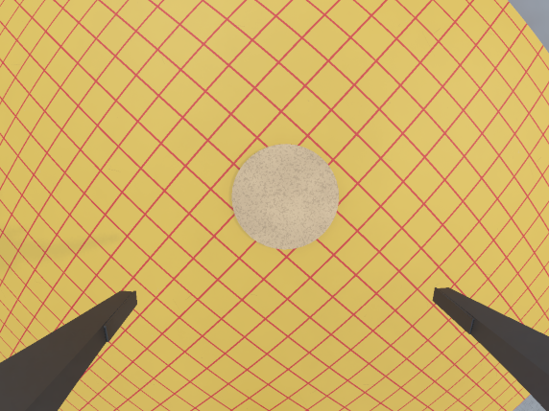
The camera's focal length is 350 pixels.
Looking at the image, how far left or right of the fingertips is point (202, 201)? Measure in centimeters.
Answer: left 6.5
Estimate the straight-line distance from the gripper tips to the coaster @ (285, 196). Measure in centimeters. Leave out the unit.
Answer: 22.7
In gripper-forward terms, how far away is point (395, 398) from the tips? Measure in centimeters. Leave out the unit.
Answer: 23.2
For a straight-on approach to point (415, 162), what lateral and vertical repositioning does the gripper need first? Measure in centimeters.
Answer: right 14.4 / up 3.5
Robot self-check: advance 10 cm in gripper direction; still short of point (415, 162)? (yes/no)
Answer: Yes
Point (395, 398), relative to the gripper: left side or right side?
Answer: right
